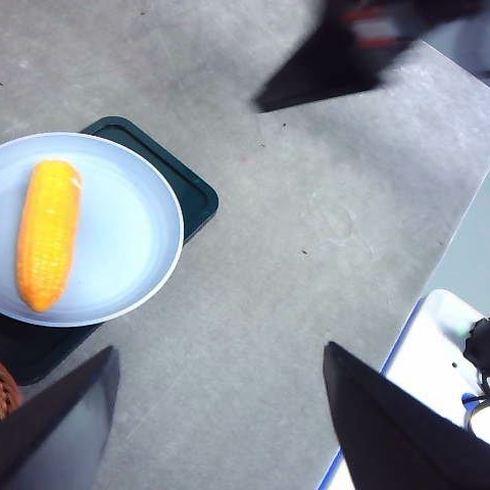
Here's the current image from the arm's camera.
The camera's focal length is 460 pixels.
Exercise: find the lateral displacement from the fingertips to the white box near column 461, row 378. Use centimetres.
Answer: right: 24
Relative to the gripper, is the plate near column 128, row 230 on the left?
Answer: yes
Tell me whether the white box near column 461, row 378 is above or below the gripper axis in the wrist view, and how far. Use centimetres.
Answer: down: 22
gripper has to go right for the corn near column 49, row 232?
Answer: no
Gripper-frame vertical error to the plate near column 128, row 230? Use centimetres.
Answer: down: 7
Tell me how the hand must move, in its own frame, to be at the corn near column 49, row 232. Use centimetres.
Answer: left: 15, then down: 5, then forward: 26
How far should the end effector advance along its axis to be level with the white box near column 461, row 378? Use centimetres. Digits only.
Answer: 29
